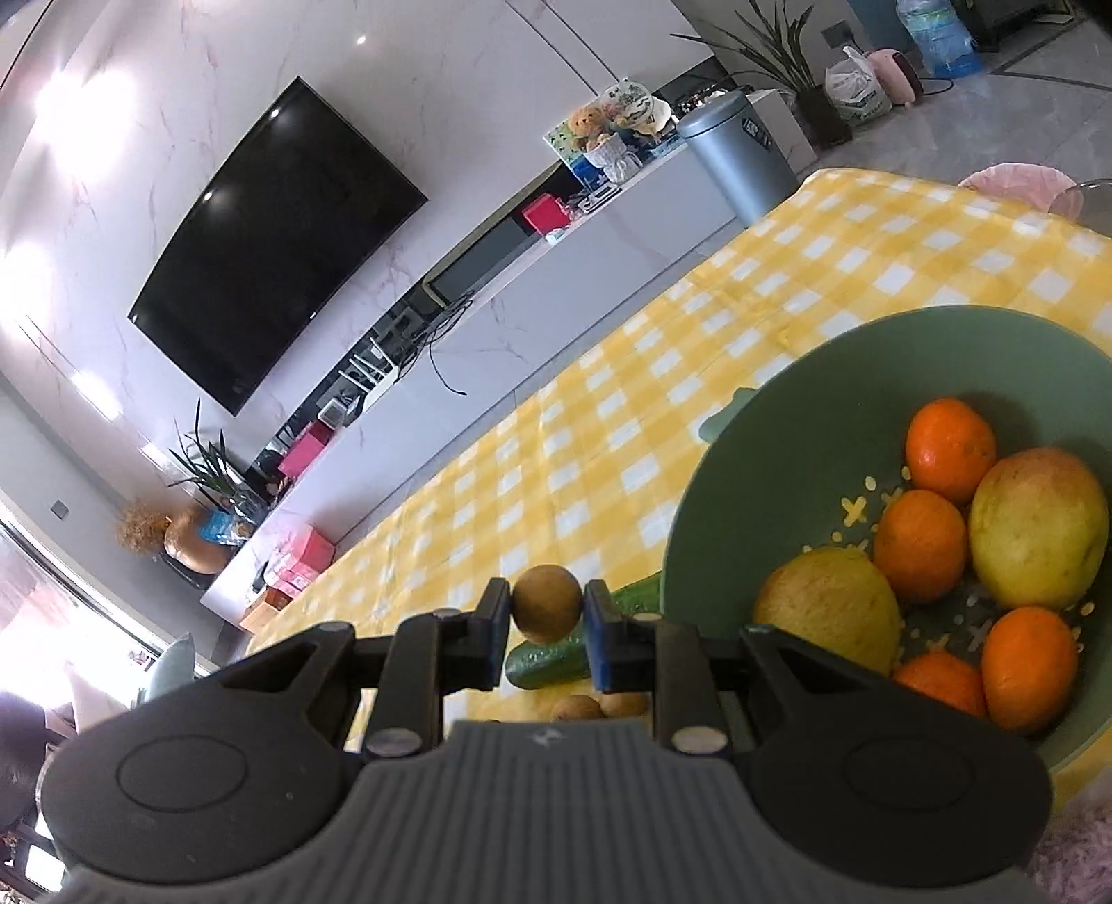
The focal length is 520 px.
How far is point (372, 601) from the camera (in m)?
0.536
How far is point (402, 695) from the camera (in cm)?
6.8
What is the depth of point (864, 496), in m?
0.224
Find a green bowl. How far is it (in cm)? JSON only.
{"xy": [828, 425], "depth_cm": 21.5}
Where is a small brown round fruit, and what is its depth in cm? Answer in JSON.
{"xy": [546, 594], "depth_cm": 12.8}
